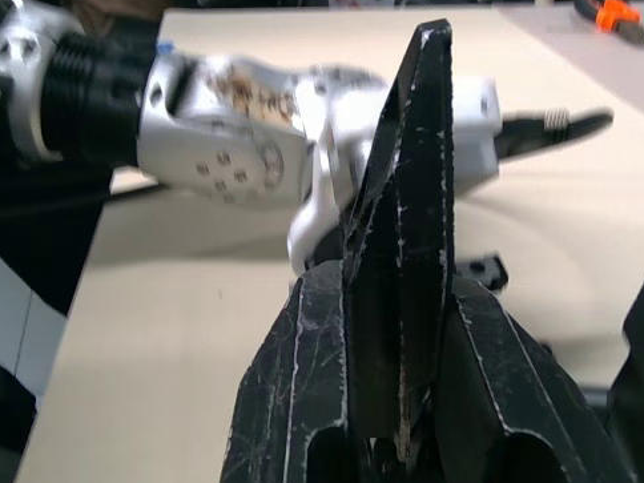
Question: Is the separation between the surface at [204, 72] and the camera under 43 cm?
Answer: Yes.

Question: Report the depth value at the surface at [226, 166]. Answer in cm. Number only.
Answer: 22.5

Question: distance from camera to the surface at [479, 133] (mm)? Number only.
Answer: 144

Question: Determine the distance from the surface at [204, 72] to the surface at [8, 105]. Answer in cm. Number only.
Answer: 7.8

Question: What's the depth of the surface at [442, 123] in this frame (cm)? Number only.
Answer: 7.0

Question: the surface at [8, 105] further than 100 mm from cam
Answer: Yes.

